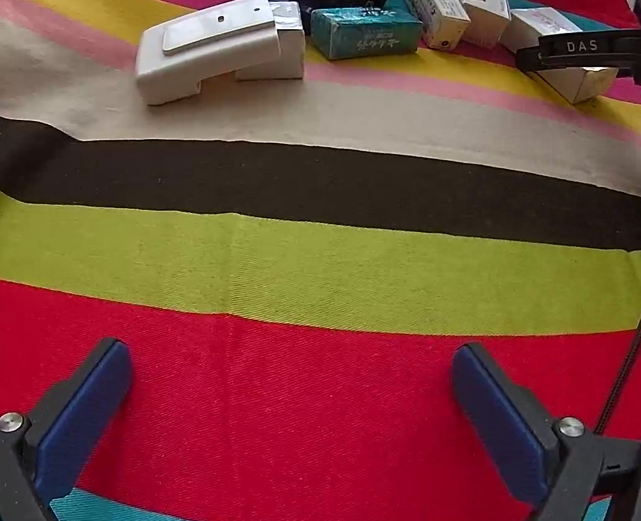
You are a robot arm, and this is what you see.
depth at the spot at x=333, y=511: 9.1 cm
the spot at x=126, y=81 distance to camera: 18.8 cm
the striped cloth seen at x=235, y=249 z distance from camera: 13.6 cm
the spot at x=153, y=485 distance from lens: 9.0 cm
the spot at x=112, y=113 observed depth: 17.6 cm
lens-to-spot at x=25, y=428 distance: 6.1 cm
